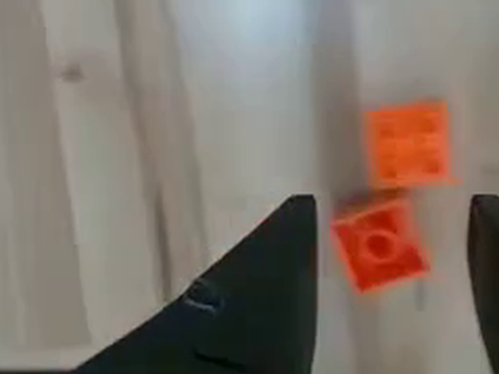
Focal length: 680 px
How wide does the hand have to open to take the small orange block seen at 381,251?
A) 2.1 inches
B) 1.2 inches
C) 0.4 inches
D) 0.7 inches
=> B) 1.2 inches
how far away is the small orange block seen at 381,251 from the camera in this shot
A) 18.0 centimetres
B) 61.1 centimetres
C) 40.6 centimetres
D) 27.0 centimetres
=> D) 27.0 centimetres
